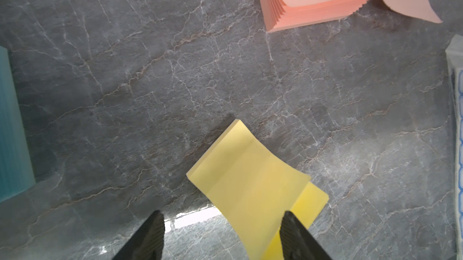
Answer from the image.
**Question:** Work out how far left or right the curled yellow page at (244, 161) is from the claw. (Unit: inches)
**Answer:** 0.7 in right

**Question:** After a 2.9 in push forward along its pointing axis, is the end effector still shy of the curled yellow page at (244, 161)? True or false?
**Answer:** false

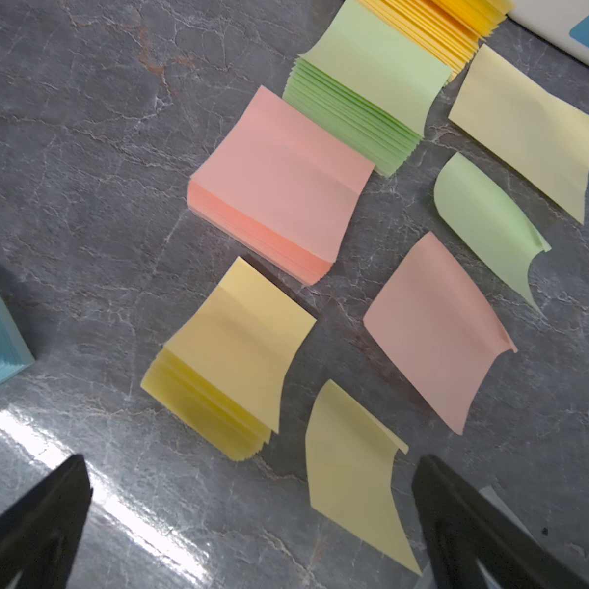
**Question:** Work out how far left or right the green page at (485, 217) is from the claw. (Unit: inches)
**Answer:** 5.6 in right

**Question:** After a 3 in push forward along its pointing axis, is the end effector still shy of the green page at (485, 217)? True or false?
**Answer:** true

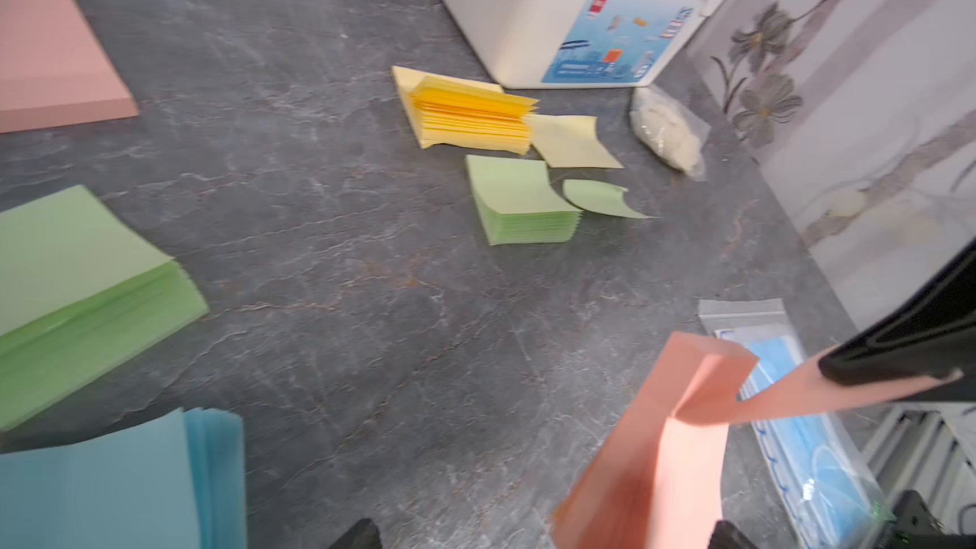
**Question:** Work out how far left or right the thin yellow paper at (566, 141) is from the claw. (Unit: inches)
**Answer:** 1.1 in right

**Question:** After a 30 in push forward along its pointing axis, is the end effector still shy of the thin yellow paper at (566, 141)? True or false?
**Answer:** false

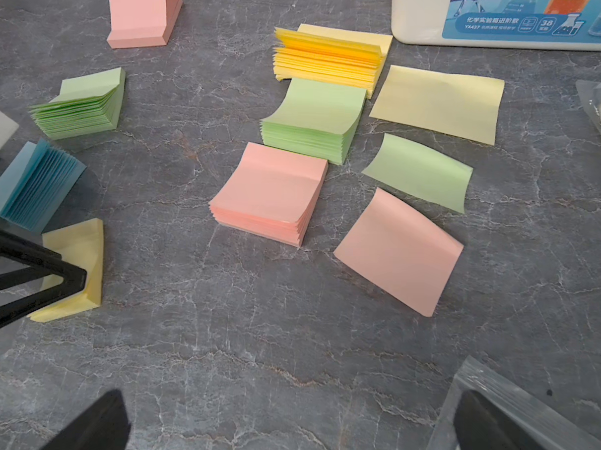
**Question:** Work out how far left or right the green page at (408, 167) is from the claw. (Unit: inches)
**Answer:** 3.9 in right

**Question:** After a 4.3 in push forward along its pointing axis, is the end effector still shy of the green page at (408, 167)? True or false?
**Answer:** true

